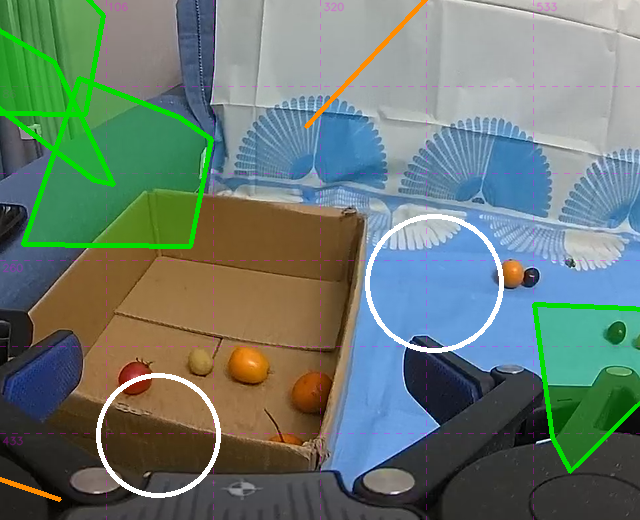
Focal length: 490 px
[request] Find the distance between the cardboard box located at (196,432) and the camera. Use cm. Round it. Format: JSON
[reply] {"value_cm": 32}
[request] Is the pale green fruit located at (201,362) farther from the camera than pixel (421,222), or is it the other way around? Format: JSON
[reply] {"value": "pixel (421,222)"}
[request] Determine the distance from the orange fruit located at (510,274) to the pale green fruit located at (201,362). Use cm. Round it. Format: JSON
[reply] {"value_cm": 44}
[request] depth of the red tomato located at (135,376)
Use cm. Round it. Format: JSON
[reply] {"value_cm": 45}
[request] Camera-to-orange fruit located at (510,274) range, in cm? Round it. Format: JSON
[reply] {"value_cm": 67}
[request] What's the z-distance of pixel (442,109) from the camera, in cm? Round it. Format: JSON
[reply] {"value_cm": 80}
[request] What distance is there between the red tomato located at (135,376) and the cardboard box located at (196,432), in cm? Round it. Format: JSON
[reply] {"value_cm": 17}
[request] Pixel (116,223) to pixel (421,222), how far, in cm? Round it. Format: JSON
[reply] {"value_cm": 49}
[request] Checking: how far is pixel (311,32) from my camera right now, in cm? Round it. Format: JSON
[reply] {"value_cm": 79}
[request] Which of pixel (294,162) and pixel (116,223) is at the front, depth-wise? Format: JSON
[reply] {"value": "pixel (116,223)"}
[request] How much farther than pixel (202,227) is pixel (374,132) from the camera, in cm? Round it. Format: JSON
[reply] {"value_cm": 19}
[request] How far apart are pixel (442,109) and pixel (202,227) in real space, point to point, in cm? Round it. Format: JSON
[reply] {"value_cm": 45}
